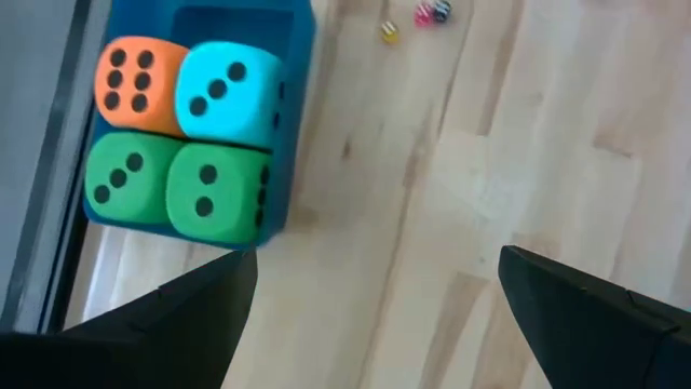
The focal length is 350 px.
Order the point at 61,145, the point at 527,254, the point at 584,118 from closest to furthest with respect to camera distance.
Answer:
the point at 527,254 → the point at 584,118 → the point at 61,145

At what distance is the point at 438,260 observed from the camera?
1.092ft

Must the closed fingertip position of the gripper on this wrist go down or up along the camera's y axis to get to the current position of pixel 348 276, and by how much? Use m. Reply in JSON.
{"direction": "down", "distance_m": 0.059}

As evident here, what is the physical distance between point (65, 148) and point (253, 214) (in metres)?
1.565

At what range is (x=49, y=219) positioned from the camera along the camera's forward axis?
1.423 metres

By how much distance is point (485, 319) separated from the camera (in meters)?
0.324

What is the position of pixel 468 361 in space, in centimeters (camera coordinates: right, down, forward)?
(11.2, 15.4, 32.6)

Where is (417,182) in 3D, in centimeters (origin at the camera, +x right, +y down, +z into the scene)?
(6.6, -1.5, 33.8)

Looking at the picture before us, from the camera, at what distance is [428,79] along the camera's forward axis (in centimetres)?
33.8

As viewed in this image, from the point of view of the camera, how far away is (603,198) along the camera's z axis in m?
0.307

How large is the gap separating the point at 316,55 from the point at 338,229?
0.180 metres

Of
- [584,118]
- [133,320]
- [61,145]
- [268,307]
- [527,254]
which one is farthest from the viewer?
[61,145]

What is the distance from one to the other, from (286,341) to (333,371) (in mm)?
55

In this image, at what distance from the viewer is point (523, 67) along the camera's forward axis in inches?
12.66

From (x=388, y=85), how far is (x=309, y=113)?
0.276ft

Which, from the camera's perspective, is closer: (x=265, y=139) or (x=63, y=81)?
(x=265, y=139)

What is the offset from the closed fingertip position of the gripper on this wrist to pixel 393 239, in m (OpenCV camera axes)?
(0.034, 0.021, 0.232)

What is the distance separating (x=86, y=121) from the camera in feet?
1.239

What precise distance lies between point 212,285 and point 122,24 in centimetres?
37.3

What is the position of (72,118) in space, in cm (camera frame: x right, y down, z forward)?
(-112.2, -32.3, 140.7)

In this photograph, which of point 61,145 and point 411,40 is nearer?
point 411,40

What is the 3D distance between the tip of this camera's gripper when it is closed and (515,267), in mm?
39

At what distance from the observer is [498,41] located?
12.84 inches

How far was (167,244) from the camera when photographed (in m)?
0.386

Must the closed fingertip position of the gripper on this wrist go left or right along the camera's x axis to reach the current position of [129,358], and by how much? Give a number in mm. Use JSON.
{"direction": "left", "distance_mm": 44}

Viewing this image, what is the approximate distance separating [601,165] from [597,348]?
0.985ft

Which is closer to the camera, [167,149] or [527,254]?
[527,254]
